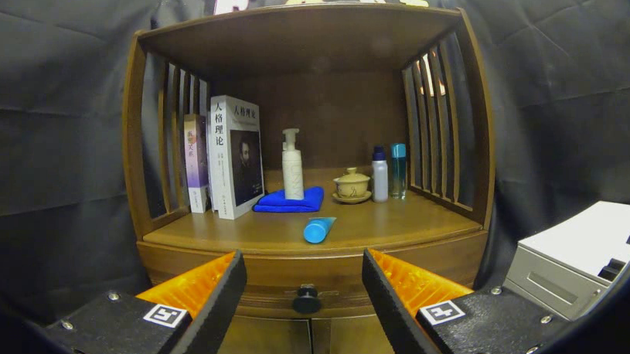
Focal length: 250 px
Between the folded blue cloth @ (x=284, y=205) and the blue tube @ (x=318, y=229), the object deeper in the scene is the folded blue cloth.
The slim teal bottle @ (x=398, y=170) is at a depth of 55.6 centimetres.
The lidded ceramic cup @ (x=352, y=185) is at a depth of 53.4 centimetres.
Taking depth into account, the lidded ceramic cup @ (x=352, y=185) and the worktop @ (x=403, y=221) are 15.6 centimetres apart.
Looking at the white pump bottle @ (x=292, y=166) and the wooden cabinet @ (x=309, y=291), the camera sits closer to the wooden cabinet.
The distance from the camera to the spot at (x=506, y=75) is 88.7 centimetres.
